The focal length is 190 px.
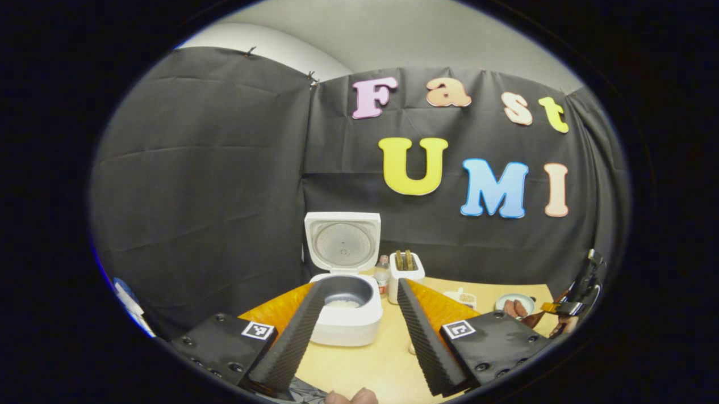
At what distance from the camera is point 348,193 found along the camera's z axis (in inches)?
43.89

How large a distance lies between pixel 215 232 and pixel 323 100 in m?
1.248

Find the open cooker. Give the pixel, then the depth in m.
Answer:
(345,293), 0.648 m

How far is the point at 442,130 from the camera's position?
2.773ft

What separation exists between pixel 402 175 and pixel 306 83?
1.202 m

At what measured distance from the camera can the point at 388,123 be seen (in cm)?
98.0

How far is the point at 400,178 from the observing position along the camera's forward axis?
966 mm

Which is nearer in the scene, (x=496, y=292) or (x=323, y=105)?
(x=496, y=292)

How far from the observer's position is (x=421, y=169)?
0.925 m

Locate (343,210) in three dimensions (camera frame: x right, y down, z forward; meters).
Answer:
(-0.099, 0.059, 1.138)

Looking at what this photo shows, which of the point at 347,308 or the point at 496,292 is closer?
the point at 347,308

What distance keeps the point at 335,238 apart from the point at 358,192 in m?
0.512

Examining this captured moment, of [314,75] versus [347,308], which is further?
[314,75]

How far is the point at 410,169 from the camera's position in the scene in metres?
0.950

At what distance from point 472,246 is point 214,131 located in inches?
59.89

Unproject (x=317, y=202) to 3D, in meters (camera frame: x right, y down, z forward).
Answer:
(-0.285, 0.006, 1.215)

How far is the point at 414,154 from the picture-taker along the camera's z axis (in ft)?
3.057

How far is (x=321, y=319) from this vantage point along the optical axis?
38.2 centimetres
